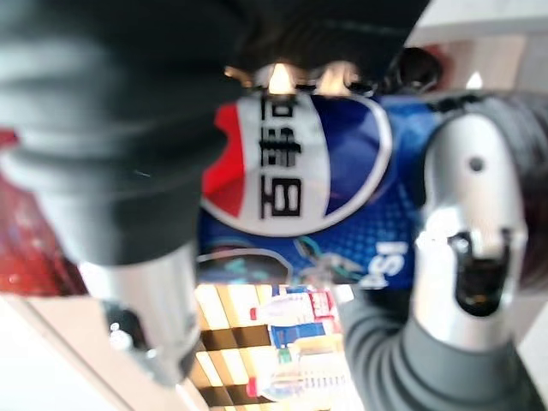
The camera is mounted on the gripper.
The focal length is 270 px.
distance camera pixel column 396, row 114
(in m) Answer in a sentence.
From where the picture was taken, pixel column 396, row 114 is about 0.079 meters away.
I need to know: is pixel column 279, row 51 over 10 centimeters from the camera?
Nope
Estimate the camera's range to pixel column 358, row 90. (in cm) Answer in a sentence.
Pixel column 358, row 90 sits 8.3 centimeters from the camera.
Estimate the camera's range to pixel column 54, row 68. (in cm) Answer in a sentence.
The distance between the lens and pixel column 54, row 68 is 3.8 centimeters.
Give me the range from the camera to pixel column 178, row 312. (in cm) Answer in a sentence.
Pixel column 178, row 312 has a depth from the camera of 7.1 centimeters.
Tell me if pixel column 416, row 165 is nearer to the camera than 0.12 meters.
Yep
